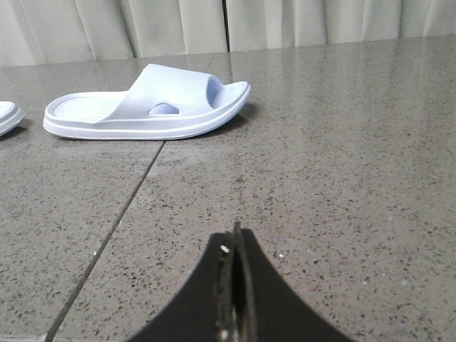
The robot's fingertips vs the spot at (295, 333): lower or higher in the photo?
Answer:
Higher
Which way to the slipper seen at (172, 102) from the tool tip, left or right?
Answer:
Left
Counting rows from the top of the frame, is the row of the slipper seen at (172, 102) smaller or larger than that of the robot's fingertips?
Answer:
Smaller
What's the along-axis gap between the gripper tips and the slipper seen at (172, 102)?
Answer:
26.3 cm
